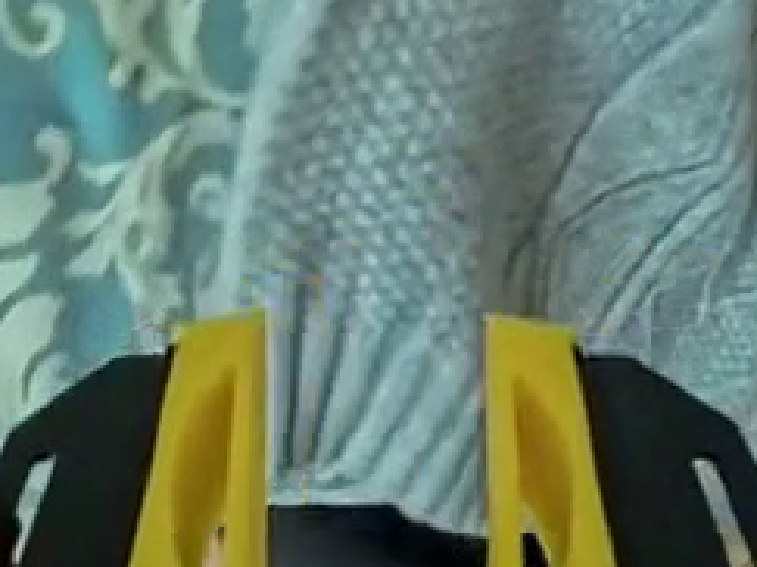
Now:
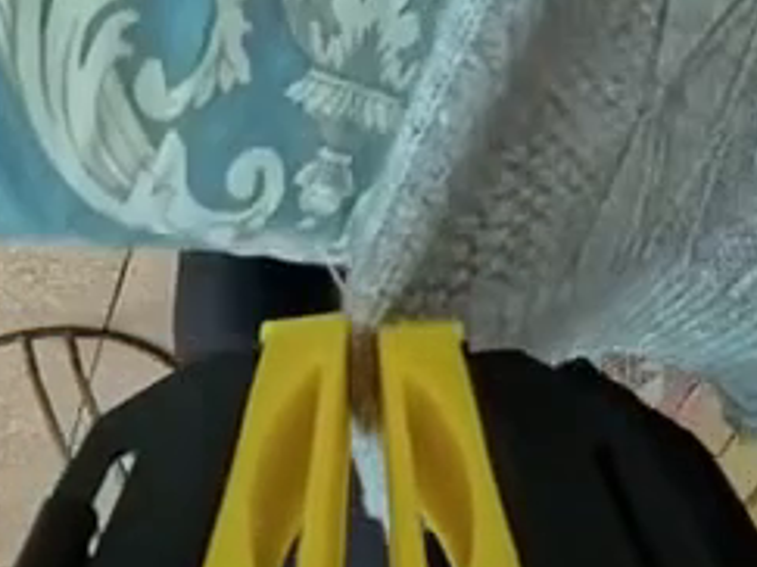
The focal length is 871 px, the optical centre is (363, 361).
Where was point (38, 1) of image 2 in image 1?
out of view
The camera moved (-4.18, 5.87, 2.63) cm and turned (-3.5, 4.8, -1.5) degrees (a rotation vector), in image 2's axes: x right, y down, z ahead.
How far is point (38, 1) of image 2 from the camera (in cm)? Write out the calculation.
Same point in image 1: out of view, so can't triangulate
Estimated depth ≈ 16.4 cm
